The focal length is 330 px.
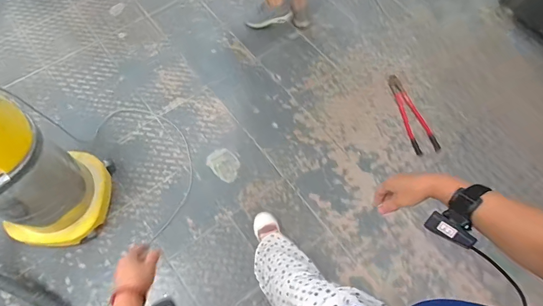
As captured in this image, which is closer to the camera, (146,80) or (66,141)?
(66,141)

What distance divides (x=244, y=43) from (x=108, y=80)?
0.744m

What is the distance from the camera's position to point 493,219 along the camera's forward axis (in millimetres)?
482

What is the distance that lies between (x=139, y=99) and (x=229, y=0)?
79.8 cm

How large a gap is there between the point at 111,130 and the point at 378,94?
4.408ft

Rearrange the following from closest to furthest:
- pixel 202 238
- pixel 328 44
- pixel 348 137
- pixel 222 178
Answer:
pixel 202 238
pixel 222 178
pixel 348 137
pixel 328 44

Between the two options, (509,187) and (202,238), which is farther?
(509,187)

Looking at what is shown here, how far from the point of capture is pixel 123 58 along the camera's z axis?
1.737 meters

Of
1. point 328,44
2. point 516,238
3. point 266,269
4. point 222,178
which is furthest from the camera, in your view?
point 328,44

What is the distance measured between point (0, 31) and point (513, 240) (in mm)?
2355

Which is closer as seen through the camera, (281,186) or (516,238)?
(516,238)

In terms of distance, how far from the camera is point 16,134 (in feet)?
2.679

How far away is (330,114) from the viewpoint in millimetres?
1691

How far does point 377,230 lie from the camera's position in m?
1.441

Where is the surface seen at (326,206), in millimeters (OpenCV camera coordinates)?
(243, 238, 1472)

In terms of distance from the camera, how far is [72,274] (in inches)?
48.71

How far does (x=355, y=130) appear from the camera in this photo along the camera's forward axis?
166.5cm

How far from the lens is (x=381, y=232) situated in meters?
1.439

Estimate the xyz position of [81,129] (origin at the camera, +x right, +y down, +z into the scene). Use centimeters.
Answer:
(-90.0, -11.0, 150.6)

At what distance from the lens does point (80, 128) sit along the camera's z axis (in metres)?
1.506

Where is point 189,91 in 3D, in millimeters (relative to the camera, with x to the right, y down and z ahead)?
(-423, -314, 1669)

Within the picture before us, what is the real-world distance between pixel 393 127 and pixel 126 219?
132.5cm

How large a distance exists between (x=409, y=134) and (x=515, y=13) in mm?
1037
